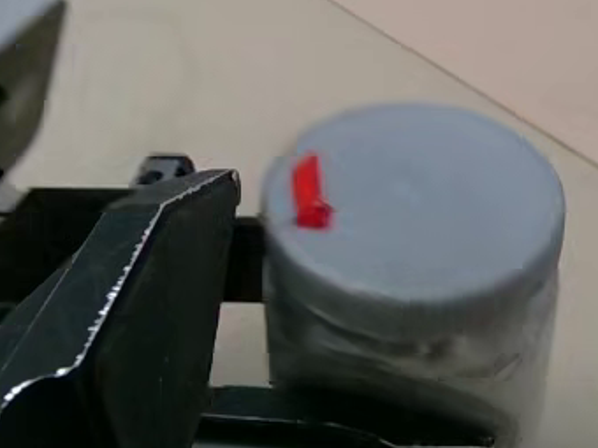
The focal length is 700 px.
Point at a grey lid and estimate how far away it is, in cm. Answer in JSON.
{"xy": [442, 234], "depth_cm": 11.4}
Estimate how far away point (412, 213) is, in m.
0.117
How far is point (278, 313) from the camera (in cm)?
11.7
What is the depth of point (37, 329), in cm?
6.0
